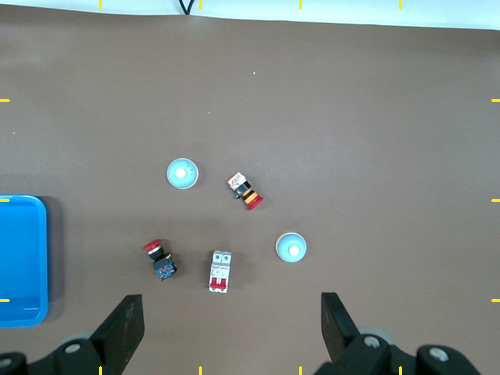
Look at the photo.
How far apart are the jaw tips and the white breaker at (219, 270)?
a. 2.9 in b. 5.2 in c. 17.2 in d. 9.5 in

c

